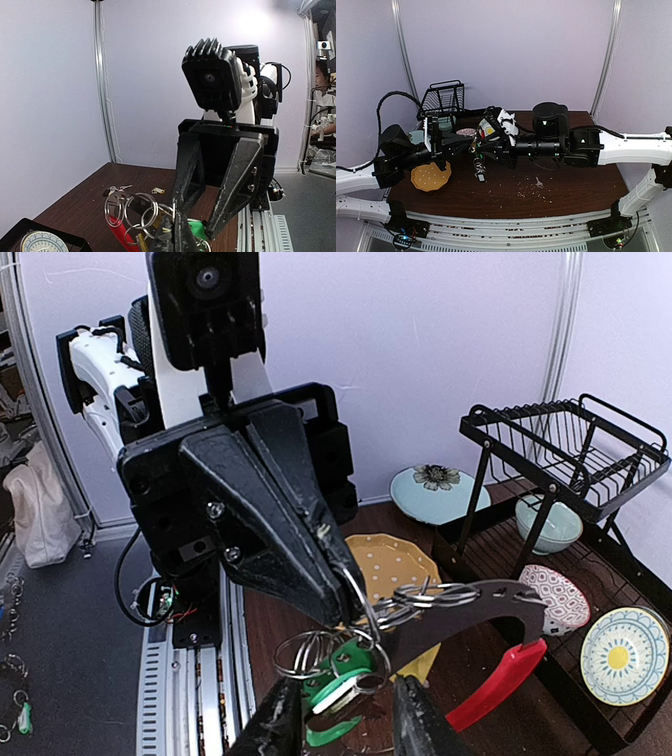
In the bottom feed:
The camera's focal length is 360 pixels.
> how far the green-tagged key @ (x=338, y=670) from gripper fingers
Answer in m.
approximately 0.012 m
